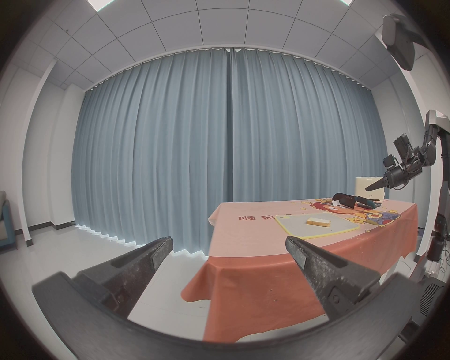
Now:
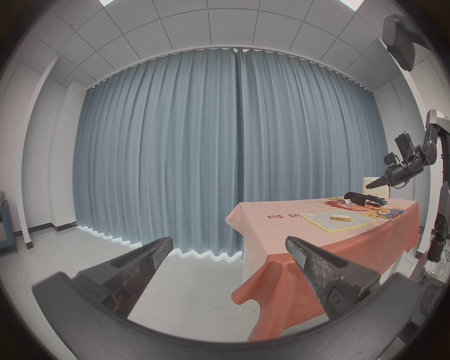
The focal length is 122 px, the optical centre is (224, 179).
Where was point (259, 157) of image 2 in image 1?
[249, 157]
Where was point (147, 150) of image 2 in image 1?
[140, 151]
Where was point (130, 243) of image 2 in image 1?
[125, 241]
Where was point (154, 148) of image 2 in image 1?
[147, 149]
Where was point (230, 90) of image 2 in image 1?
[220, 91]
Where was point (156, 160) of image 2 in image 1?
[149, 161]
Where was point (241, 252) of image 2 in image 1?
hidden
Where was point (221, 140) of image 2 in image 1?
[211, 141]
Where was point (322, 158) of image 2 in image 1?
[315, 158]
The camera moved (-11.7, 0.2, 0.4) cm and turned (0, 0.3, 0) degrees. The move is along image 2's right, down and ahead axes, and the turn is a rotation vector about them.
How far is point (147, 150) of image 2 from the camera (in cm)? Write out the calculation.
Same point in image 1: (140, 151)
Lens distortion: too large to triangulate
Estimated depth ≈ 129.2 cm
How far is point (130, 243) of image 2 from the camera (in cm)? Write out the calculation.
Same point in image 1: (125, 241)
Lens distortion: too large to triangulate
Estimated depth ≈ 128.0 cm
